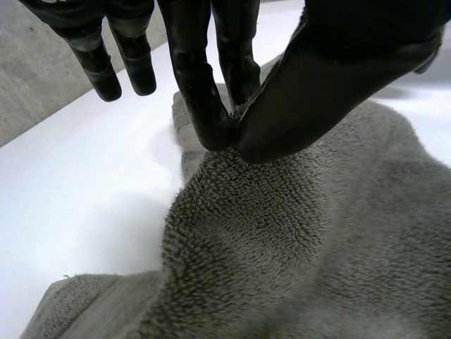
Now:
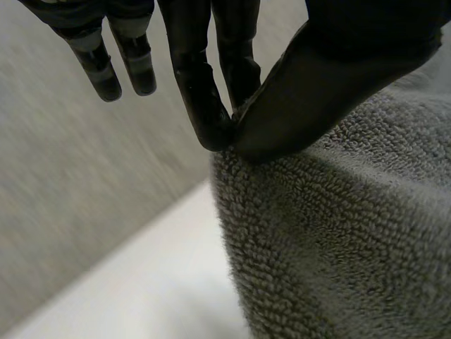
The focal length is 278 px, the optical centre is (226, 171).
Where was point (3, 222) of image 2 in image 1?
out of view
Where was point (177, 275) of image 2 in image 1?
[21, 199]
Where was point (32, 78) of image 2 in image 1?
out of view
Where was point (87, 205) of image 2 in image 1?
out of view
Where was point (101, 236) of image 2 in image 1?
out of view
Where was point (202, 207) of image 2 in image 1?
[63, 128]
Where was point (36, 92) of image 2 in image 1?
out of view
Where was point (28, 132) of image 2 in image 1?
out of view
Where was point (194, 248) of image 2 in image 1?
[44, 171]
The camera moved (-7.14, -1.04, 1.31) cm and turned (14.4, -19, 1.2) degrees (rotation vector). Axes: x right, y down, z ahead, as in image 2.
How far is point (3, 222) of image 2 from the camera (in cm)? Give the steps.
In image 1: out of view, so can't triangulate
Depth by eye ≈ 50.1 cm
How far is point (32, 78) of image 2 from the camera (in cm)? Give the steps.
In image 1: out of view, so can't triangulate
Depth by eye ≈ 51.3 cm
